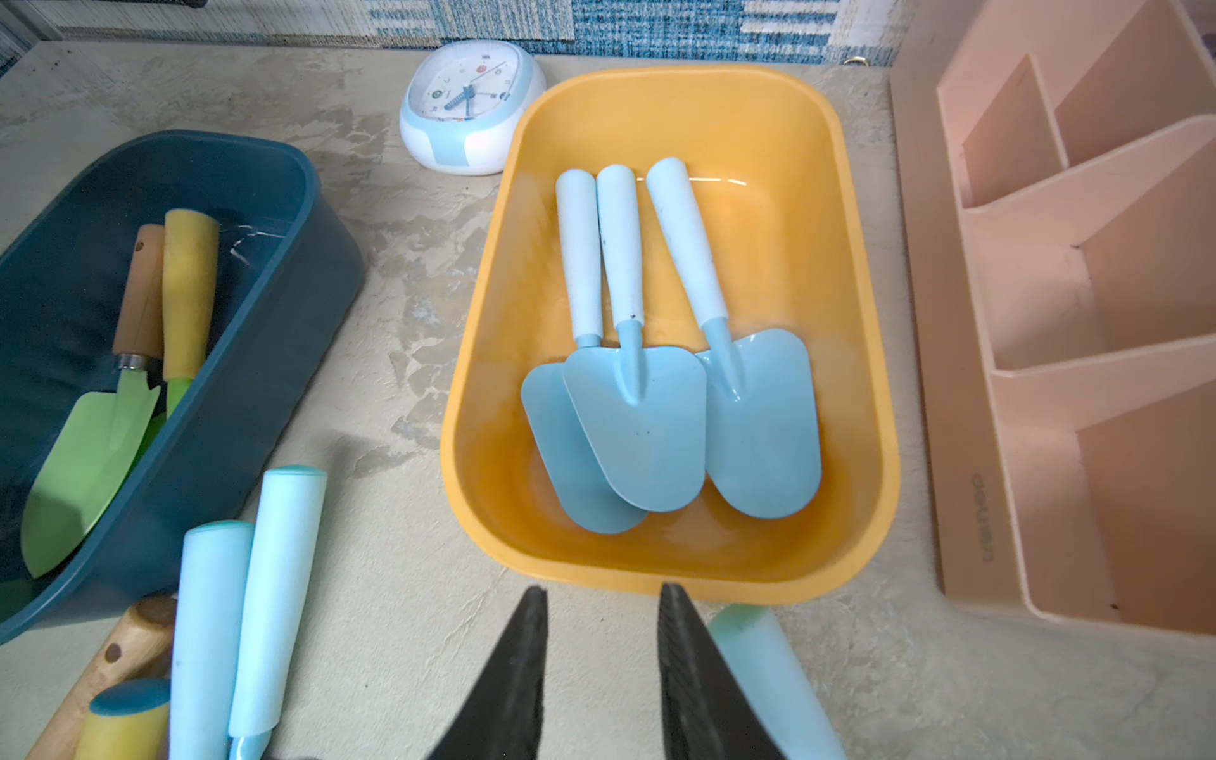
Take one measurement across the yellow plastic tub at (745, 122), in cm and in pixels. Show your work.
Actual size ≈ 16.5 cm
Edge pixels: (472, 305), (881, 349)
Size in the image = √((881 - 472)² + (349 - 305)²) = 411 px
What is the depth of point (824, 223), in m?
0.208
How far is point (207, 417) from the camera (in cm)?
19.8
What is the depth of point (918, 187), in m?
0.245
